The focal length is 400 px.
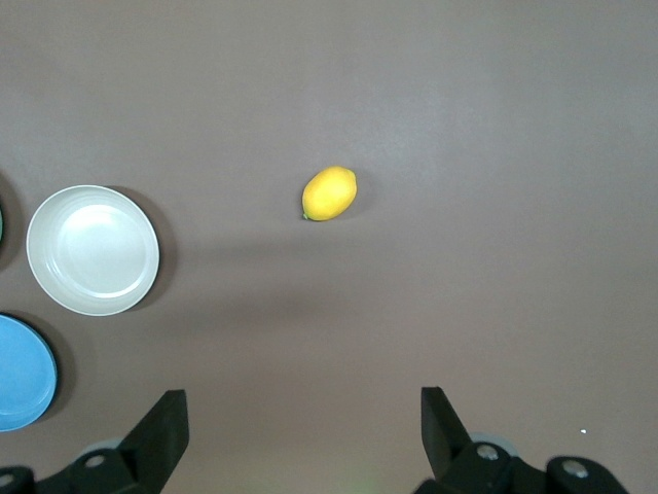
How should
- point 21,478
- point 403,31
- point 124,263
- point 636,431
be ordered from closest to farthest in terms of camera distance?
point 21,478
point 403,31
point 124,263
point 636,431

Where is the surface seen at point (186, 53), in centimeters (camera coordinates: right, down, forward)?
(-20.7, -27.9, 56.3)

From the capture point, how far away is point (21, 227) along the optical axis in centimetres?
60.2

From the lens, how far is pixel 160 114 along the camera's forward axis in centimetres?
57.6

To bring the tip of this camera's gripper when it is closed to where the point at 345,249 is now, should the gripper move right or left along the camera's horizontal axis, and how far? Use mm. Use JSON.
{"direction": "right", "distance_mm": 33}

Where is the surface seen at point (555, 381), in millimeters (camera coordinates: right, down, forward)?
(358, 212, 630)

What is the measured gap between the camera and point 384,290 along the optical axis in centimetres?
61.1

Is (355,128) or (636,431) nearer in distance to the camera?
(355,128)

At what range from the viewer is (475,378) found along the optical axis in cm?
63.0

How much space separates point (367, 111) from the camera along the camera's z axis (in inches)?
22.51

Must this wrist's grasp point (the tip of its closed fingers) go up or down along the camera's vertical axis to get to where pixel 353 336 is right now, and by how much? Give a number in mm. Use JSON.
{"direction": "down", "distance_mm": 77}

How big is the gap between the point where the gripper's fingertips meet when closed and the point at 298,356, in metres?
0.480

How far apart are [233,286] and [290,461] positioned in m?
0.309

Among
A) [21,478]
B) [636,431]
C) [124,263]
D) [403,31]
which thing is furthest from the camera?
[636,431]

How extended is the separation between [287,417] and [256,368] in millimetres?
96

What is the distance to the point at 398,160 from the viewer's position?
0.581 m

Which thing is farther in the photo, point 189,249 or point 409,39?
point 189,249

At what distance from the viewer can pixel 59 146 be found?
0.584 m

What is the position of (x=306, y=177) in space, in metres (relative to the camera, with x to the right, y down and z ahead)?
(-0.036, -0.105, 0.587)

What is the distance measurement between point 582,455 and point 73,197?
35.30 inches

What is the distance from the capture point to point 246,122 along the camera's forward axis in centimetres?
57.6

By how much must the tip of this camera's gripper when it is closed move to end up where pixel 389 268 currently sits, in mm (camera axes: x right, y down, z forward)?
(98, -30, 442)

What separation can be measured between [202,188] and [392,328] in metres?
0.359

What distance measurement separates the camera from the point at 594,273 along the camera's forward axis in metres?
0.602

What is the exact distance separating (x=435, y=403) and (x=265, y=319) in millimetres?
510

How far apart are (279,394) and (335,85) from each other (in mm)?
481
